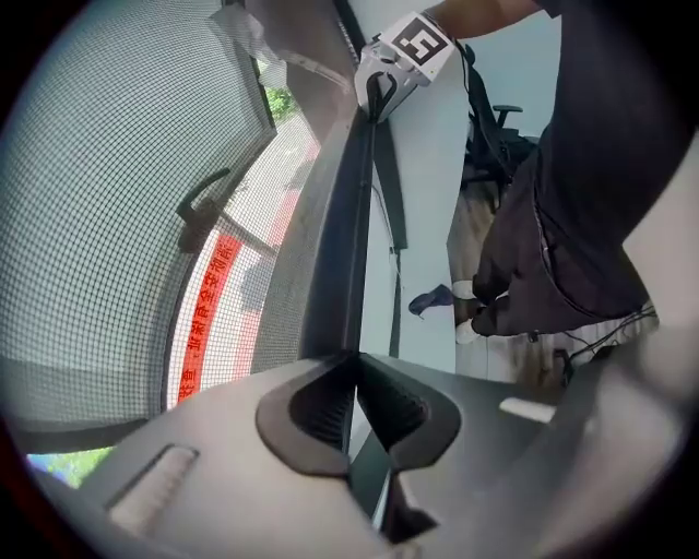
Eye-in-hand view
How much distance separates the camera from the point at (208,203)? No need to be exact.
About 10 inches from the camera.

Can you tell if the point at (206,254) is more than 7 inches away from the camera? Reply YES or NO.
YES

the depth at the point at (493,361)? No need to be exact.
I'd estimate 27 inches.

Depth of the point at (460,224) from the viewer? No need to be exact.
Depth: 42 inches.

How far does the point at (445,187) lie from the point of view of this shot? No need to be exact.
Somewhere near 23 inches.

